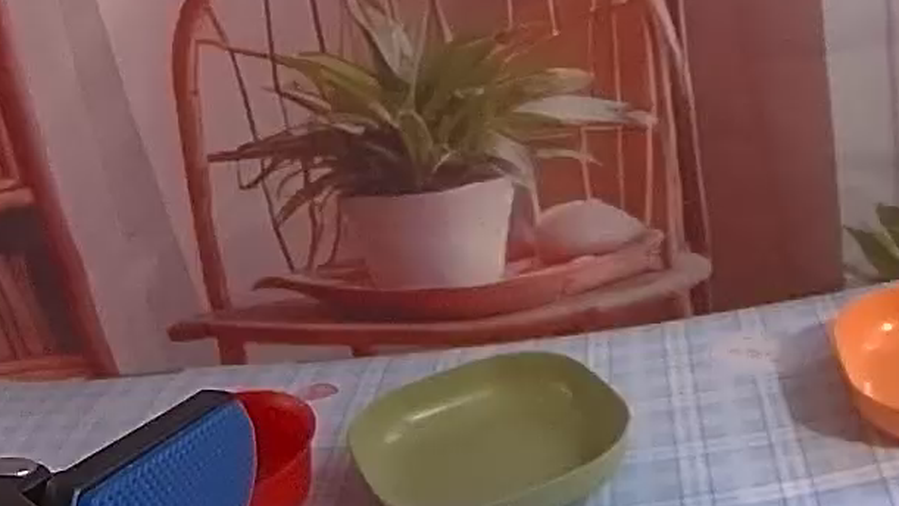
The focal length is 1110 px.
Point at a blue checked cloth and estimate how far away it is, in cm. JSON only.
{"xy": [754, 469], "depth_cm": 56.9}
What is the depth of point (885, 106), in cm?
87.1
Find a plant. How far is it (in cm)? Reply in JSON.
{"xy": [436, 111], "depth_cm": 85.6}
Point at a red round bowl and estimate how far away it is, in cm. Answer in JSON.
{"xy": [280, 422], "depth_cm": 58.6}
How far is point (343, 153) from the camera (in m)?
0.866
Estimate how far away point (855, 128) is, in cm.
87.6
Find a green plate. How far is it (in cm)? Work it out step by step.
Position in the image: (477, 449)
Edges: (371, 488), (620, 397)
Span in pixels = √((620 - 371)² + (488 - 397)²) = 265 px
Real span ≈ 14.8 cm
Depth = focal length · real span / span in pixels = 1110 · 14.8 / 265 = 62.0 cm
